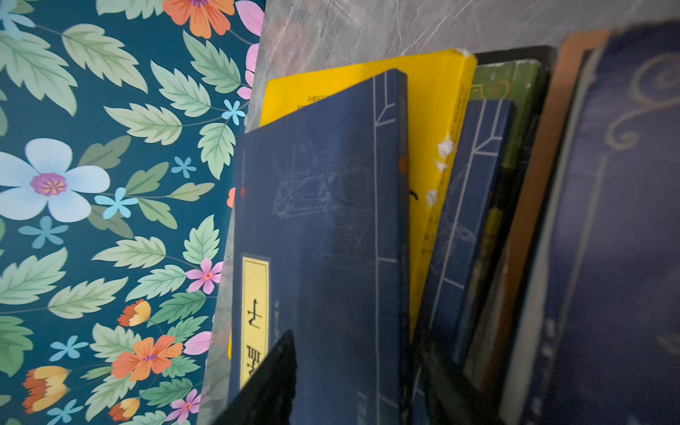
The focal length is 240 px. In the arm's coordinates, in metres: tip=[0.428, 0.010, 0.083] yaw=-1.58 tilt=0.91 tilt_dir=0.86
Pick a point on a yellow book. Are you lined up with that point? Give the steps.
Yellow book: at (434, 109)
Spot straight below the gripper: (354, 341)
Gap right in the picture ≈ 0.029 m
Gap up in the picture ≈ 0.084 m
Picture right, in the arm's axes = (cos(yaw), sin(yaw)) = (cos(-1.58), sin(-1.58)) = (-0.009, -1.000)
Picture up, in the arm's axes = (-sin(yaw), cos(yaw)) = (1.000, -0.009)
Move = gap right * picture right + gap up * picture up = 0.029 * (-0.009, -1.000) + 0.084 * (1.000, -0.009) = (0.084, -0.030) m
Goal = tip + move = (0.428, 0.010) + (0.084, -0.030) = (0.512, -0.020) m
Distance to move = sqrt(0.084^2 + (-0.030)^2) = 0.089 m
Lined up (within 0.02 m)? 0.089 >= 0.02, so no
